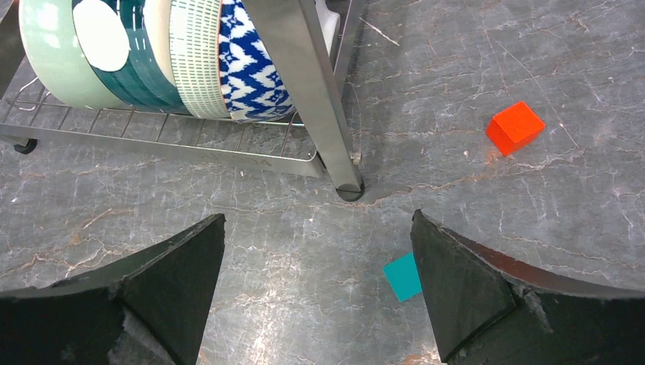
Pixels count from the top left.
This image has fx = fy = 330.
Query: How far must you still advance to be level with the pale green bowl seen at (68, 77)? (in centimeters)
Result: 11.4 cm
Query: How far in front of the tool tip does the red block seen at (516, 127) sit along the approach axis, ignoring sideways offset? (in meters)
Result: 0.095 m
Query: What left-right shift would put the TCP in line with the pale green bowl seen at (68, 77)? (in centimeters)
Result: 17.0 cm to the left
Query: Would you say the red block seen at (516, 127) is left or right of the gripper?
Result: right
